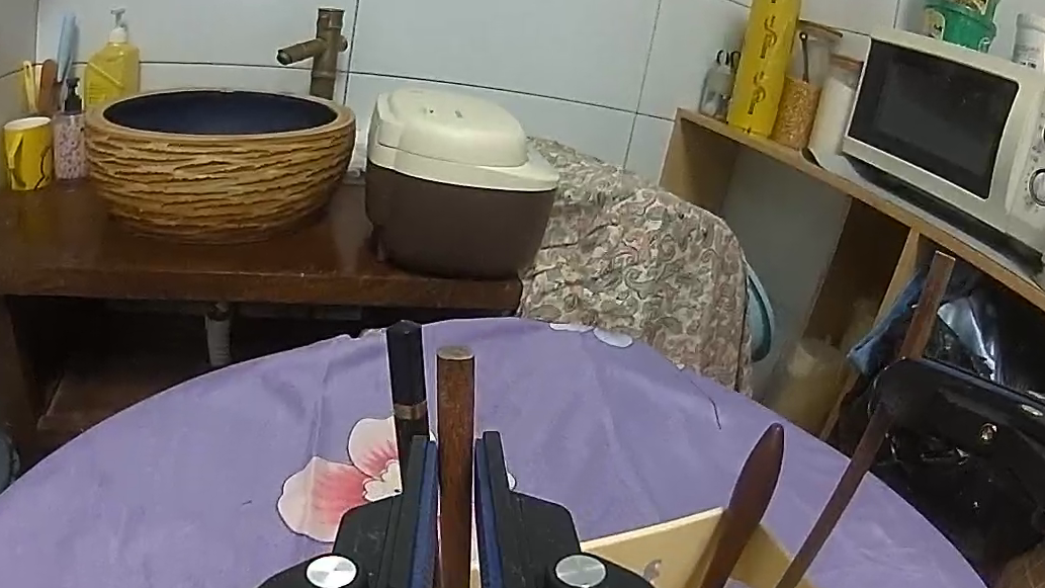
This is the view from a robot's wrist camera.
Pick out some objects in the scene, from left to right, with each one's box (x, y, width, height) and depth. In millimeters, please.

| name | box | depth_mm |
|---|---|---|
| yellow cup | [3, 115, 51, 76] | 772 |
| yellow soap bottle | [83, 8, 57, 101] | 863 |
| woven basin sink | [86, 90, 269, 152] | 637 |
| rice cooker | [365, 88, 194, 189] | 664 |

